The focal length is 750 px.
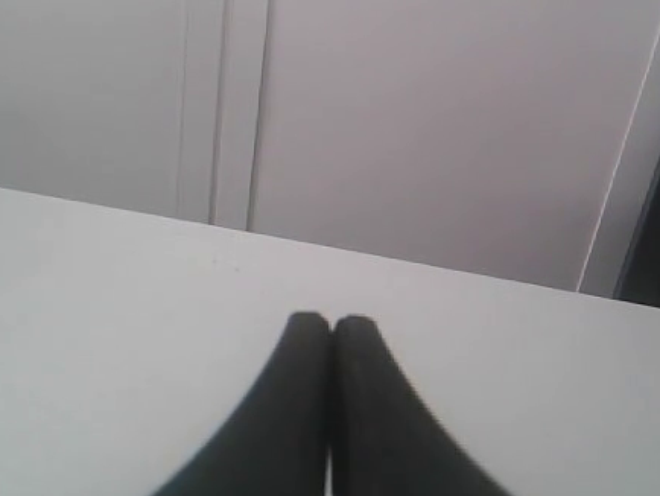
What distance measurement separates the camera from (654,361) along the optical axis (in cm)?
66.5

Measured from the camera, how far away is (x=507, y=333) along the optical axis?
668mm

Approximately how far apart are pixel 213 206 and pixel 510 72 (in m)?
0.529

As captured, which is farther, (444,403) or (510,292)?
(510,292)

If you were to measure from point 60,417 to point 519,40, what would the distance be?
0.819m

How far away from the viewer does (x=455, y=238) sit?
1211 millimetres

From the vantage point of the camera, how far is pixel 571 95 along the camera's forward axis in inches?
42.72

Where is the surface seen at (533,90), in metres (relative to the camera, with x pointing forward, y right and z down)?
(1.090, 0.300, -0.232)

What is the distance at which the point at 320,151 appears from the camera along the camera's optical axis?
1.183 meters

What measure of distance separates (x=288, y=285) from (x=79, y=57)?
0.684m

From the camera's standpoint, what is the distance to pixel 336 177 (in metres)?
1.198

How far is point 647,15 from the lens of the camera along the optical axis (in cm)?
102.1

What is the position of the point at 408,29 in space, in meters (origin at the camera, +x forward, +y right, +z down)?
(1.079, 0.116, -0.321)

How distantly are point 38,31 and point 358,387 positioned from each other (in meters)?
1.214

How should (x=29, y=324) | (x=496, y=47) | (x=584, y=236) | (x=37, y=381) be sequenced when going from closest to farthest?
(x=37, y=381) → (x=29, y=324) → (x=496, y=47) → (x=584, y=236)

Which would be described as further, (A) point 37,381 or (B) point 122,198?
(B) point 122,198

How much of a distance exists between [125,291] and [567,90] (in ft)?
2.395

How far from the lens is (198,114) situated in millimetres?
1181

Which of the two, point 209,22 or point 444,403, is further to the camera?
point 209,22

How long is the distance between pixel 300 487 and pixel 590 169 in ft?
3.741

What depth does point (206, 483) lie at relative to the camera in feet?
0.240

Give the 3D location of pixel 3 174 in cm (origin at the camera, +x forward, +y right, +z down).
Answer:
(128.2, -55.6, -12.7)

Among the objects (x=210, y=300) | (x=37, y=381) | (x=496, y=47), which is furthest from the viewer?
(x=496, y=47)
